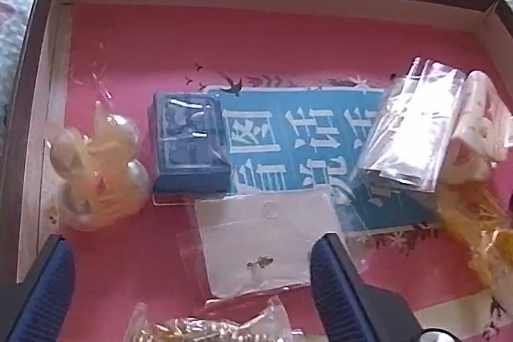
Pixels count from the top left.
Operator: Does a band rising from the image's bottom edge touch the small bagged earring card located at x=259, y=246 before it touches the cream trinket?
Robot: Yes.
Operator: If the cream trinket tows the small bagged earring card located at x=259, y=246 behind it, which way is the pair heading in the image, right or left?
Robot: Left.
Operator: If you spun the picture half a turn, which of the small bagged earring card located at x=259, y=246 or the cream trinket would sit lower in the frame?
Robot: The cream trinket.
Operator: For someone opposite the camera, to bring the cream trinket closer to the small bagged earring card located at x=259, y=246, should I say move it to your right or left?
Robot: Left.
